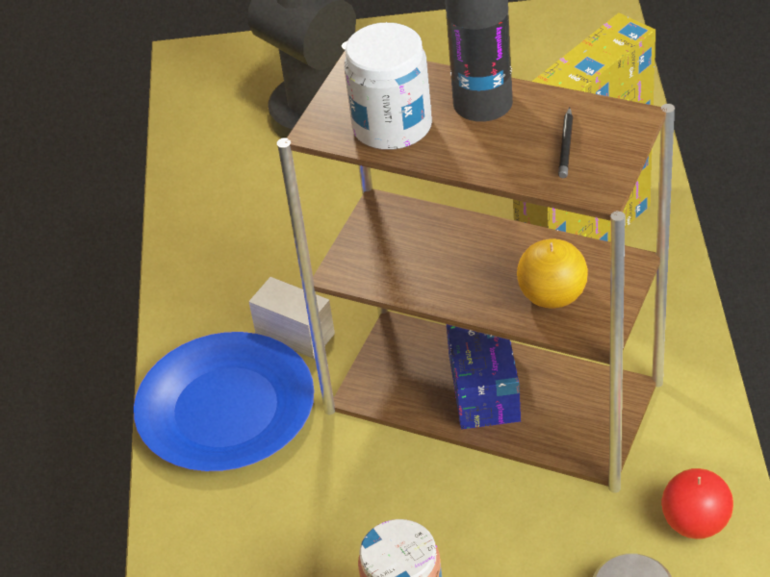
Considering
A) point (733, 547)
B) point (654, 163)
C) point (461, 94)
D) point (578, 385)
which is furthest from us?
point (654, 163)

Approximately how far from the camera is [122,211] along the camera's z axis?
3.327 m

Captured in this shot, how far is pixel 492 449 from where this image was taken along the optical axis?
6.421ft

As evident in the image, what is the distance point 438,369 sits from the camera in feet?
6.715

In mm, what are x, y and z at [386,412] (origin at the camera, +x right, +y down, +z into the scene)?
(2, 143, 2009)

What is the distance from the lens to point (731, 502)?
183.0 cm

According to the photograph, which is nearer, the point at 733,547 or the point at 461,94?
the point at 461,94

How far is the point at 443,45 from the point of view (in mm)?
2481

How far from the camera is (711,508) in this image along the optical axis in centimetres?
181.3

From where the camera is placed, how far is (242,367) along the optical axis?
6.830 ft

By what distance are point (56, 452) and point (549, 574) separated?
130.3 cm

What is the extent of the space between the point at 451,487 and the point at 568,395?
0.591ft

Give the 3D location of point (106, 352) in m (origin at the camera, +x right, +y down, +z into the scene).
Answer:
(-0.493, 0.113, 3.075)

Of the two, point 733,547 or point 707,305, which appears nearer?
point 733,547

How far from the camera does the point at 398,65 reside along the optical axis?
1636 millimetres

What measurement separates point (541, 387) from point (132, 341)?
124.4 cm

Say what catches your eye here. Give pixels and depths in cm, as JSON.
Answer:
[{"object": "plate", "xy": [223, 401], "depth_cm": 204.8}, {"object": "pen", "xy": [565, 144], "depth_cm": 167.8}]

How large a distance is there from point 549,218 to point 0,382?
4.443ft
